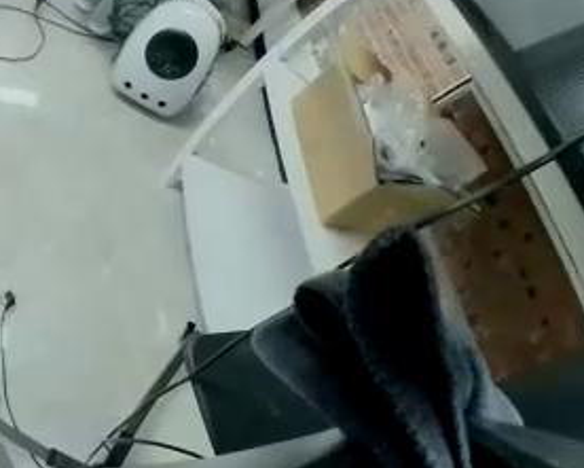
(1) How far from the spot at (504, 293) is the spot at (288, 13)?
[A] 112.4 cm
[B] 79.3 cm
[C] 225.8 cm
[D] 159.3 cm
Solution: C
(2) How far from the spot at (278, 257) is the spot at (485, 248)?
[A] 45.0 cm
[B] 72.6 cm
Solution: B
(3) How far from the spot at (511, 358) is the spot at (439, 170)?
[A] 10.7 cm
[B] 74.0 cm
[C] 38.8 cm
[D] 20.4 cm
Solution: B
